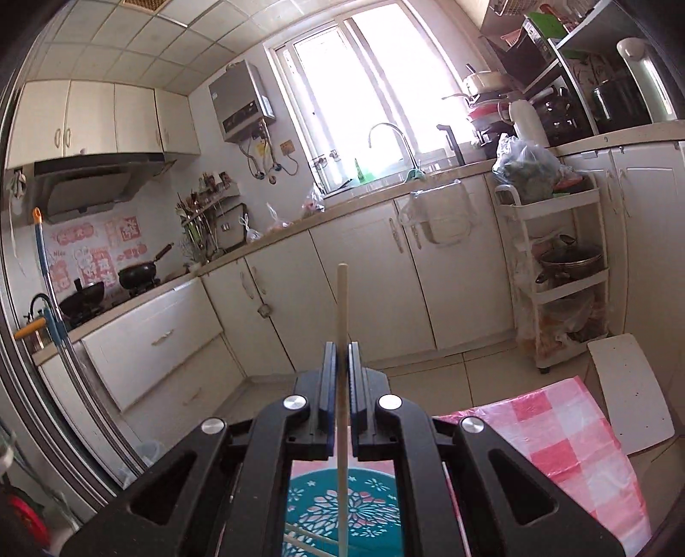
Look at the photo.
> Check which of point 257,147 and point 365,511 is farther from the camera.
point 257,147
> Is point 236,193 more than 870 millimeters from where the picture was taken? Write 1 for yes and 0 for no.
1
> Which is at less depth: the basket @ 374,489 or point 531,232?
basket @ 374,489
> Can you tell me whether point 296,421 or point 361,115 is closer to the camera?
point 296,421
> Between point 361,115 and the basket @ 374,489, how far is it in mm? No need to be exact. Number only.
1711
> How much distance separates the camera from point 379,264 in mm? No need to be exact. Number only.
1026
